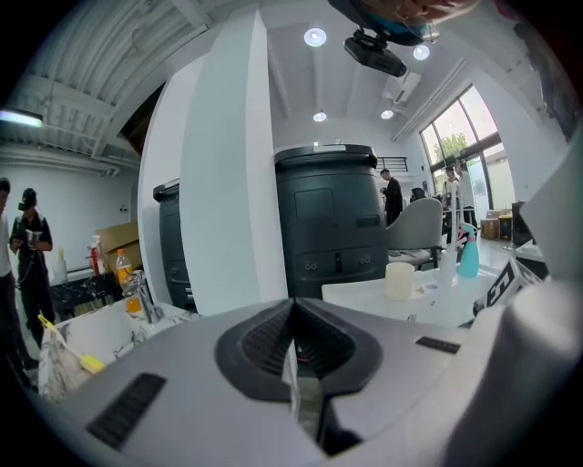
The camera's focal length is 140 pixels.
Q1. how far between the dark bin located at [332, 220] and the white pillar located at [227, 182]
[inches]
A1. 15.9 in

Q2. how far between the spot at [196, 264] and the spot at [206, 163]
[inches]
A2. 9.6 in

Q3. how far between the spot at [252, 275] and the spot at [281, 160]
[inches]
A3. 17.2 in

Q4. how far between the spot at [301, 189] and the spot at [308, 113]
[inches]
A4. 259.7 in

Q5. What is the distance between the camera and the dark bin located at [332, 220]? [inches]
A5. 21.0 in

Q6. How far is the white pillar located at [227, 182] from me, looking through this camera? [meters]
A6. 0.268 m

